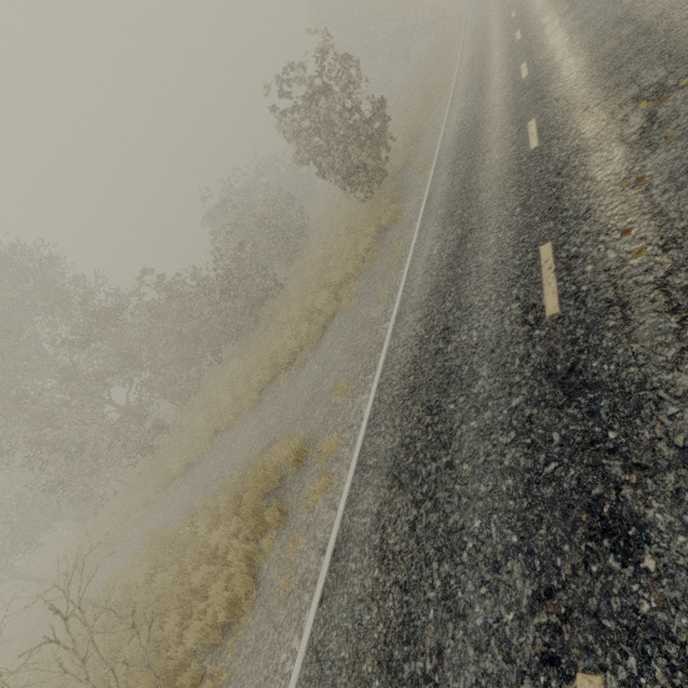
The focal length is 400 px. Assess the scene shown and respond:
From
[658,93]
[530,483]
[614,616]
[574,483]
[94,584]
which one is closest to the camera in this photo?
[614,616]

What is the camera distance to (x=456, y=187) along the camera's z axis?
33.5ft

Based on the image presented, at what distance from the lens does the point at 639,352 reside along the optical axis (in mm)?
3623

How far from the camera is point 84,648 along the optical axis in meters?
11.9

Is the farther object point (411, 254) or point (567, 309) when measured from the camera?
point (411, 254)

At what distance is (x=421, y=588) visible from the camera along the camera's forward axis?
13.5 feet

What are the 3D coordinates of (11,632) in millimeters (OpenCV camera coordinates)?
(-17014, 14778, 22116)

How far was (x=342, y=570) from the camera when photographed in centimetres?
533

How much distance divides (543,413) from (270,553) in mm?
5621

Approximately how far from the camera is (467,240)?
7.86 m

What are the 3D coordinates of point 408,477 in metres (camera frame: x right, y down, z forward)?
(0.86, 1.73, 5.25)

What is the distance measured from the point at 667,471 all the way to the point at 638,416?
522 mm

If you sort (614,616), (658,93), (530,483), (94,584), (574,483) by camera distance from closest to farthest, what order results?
1. (614,616)
2. (574,483)
3. (530,483)
4. (658,93)
5. (94,584)

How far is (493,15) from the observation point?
72.1 feet

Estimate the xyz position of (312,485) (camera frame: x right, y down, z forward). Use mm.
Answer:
(-563, 2621, 7622)

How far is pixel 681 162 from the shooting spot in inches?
180

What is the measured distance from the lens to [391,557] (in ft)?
15.5

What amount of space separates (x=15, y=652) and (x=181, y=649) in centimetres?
2170

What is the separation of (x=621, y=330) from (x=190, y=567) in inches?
396

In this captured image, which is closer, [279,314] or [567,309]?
[567,309]
